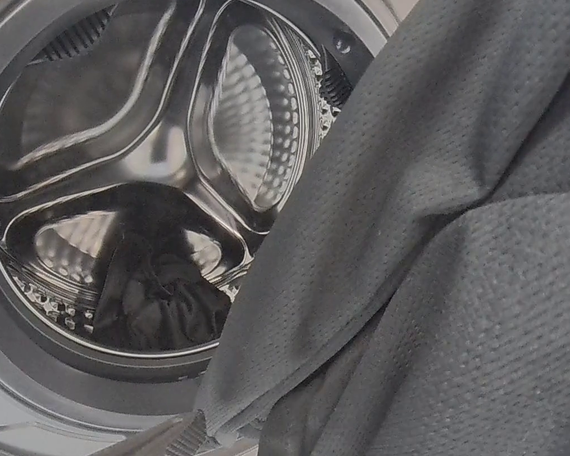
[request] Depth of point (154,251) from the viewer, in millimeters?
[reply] 435 mm or so.
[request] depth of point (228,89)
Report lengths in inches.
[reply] It's roughly 16.4 in from the lens.
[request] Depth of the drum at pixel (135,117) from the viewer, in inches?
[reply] About 13.9 in from the camera.
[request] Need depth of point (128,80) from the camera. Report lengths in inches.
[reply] Roughly 13.1 in from the viewpoint.
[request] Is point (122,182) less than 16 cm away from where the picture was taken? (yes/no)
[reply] no
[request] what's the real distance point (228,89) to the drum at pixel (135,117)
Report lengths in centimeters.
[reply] My estimate is 13.8 cm.
